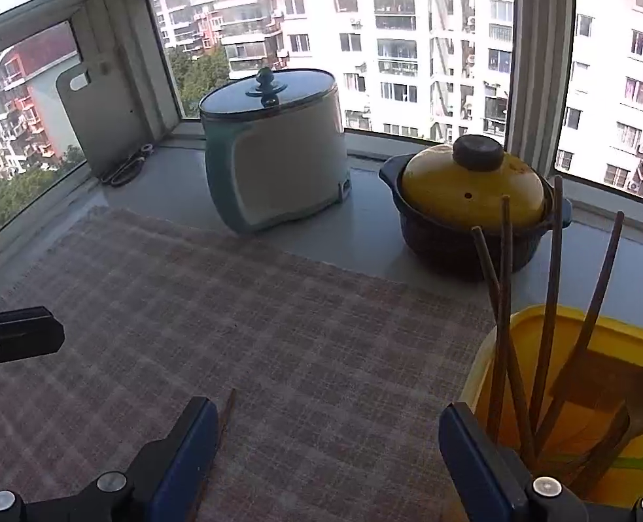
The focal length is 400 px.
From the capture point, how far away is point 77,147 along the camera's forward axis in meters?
0.680

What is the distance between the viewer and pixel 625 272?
366 millimetres

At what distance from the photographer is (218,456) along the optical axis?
0.914 feet

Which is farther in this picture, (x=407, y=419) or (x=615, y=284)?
(x=615, y=284)

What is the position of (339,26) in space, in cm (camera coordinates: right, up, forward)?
(2.5, 33.7, 50.5)

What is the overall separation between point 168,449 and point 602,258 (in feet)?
1.556

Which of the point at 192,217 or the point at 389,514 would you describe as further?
the point at 192,217

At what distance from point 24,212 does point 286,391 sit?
0.632 metres

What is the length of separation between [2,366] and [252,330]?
33.7 centimetres

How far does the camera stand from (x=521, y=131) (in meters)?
0.440

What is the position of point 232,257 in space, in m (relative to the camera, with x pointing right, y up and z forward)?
(-0.102, 0.005, 0.454)

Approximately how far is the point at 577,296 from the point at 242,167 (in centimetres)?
37.3

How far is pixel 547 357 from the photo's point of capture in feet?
0.571

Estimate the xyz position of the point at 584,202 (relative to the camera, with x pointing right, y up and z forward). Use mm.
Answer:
(343, 85, 444)

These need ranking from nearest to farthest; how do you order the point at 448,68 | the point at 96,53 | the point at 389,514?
1. the point at 389,514
2. the point at 448,68
3. the point at 96,53

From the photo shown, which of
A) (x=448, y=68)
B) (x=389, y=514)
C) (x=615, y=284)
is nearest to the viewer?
(x=389, y=514)

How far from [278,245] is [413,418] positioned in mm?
253

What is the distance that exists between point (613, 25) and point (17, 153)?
92.9 cm

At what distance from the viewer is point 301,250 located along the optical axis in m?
0.449

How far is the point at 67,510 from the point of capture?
0.200ft

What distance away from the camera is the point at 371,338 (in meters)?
0.346

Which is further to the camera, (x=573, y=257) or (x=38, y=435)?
(x=573, y=257)

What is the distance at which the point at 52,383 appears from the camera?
1.134 feet
